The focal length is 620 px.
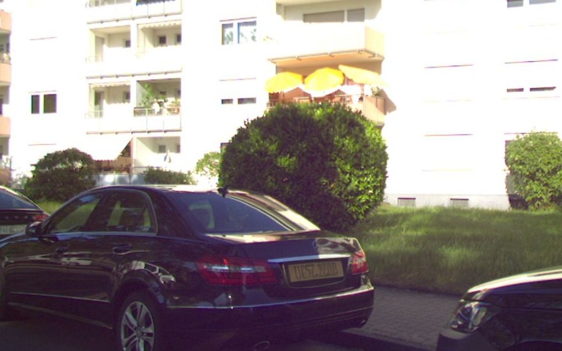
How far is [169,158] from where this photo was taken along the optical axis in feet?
101

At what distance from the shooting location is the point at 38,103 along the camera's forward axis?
3667cm

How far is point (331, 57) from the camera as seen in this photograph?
2591cm

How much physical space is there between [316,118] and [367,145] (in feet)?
3.86

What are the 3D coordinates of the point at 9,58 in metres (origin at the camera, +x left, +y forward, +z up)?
(14.56, 35.39, 6.20)

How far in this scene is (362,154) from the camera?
479 inches

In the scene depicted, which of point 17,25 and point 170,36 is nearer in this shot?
point 170,36

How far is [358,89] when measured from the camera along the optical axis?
2695 cm

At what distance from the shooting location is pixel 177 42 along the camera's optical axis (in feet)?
107

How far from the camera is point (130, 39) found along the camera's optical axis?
1331 inches

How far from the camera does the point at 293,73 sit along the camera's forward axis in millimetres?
28215

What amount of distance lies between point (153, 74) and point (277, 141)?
66.9 ft

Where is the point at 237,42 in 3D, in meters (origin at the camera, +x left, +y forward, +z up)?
(1.96, 29.60, 6.10)

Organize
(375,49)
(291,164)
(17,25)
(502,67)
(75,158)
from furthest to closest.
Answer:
(17,25)
(75,158)
(375,49)
(502,67)
(291,164)

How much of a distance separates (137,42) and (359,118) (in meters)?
21.5

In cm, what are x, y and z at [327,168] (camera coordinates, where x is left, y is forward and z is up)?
(-91, 1189, 13)

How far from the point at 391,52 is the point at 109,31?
51.8 feet

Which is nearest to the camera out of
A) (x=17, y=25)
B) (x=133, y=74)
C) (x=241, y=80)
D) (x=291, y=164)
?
(x=291, y=164)

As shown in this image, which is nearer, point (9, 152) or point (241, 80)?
point (241, 80)

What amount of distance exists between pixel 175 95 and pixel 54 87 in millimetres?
6588

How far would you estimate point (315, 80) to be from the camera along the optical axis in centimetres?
2508

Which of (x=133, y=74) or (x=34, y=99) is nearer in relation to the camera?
(x=133, y=74)

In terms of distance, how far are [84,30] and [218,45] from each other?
8.10 meters
